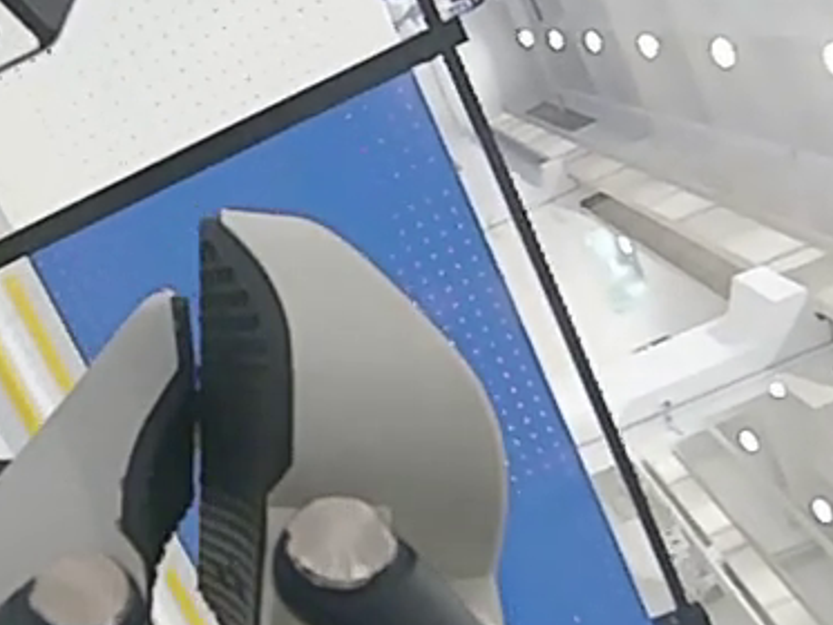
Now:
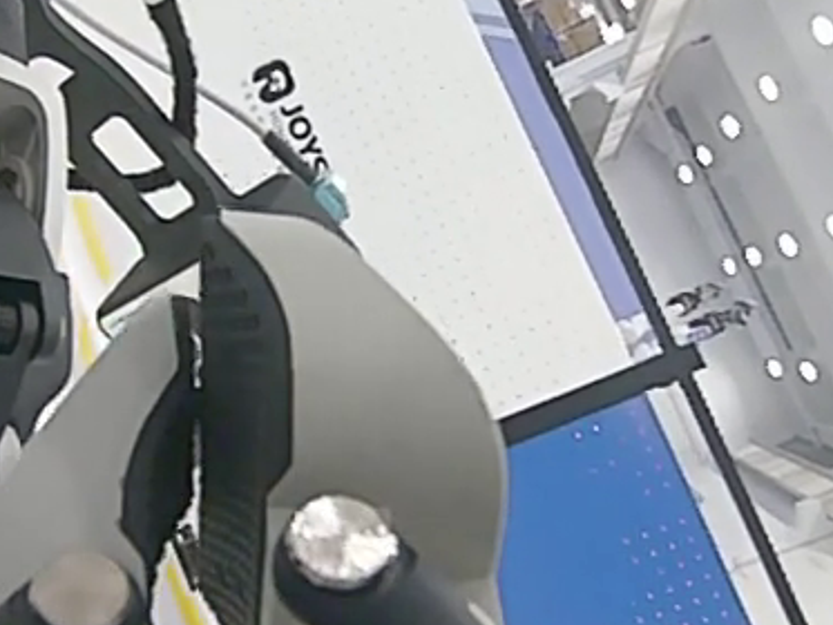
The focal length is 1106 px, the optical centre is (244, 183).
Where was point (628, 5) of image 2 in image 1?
out of view
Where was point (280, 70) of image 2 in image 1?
out of view
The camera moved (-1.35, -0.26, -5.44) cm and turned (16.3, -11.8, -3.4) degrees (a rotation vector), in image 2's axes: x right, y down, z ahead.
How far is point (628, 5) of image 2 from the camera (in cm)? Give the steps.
Match in image 1: out of view, so can't triangulate
Estimated depth ≈ 461.4 cm
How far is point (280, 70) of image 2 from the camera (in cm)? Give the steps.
Match in image 1: out of view, so can't triangulate
Estimated depth ≈ 143.7 cm
